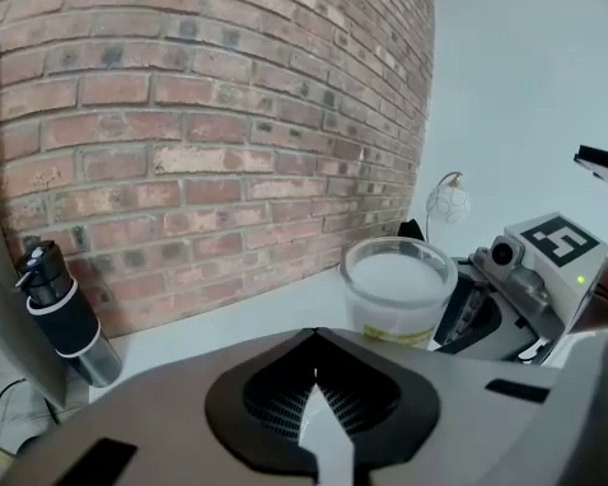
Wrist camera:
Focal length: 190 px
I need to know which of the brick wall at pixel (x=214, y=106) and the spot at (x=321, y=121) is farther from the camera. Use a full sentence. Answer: Between the spot at (x=321, y=121) and the brick wall at pixel (x=214, y=106), the one that lies farther from the camera is the spot at (x=321, y=121).
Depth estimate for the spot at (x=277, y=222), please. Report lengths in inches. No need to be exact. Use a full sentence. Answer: From where the picture was taken, the spot at (x=277, y=222) is about 19 inches away.
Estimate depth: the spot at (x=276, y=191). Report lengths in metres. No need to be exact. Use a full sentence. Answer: The depth of the spot at (x=276, y=191) is 0.44 metres.
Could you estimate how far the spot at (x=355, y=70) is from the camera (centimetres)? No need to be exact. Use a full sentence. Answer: From the lens, the spot at (x=355, y=70) is about 42 centimetres away.
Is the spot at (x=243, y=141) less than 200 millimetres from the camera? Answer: No.
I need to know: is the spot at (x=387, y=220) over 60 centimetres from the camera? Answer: Yes.
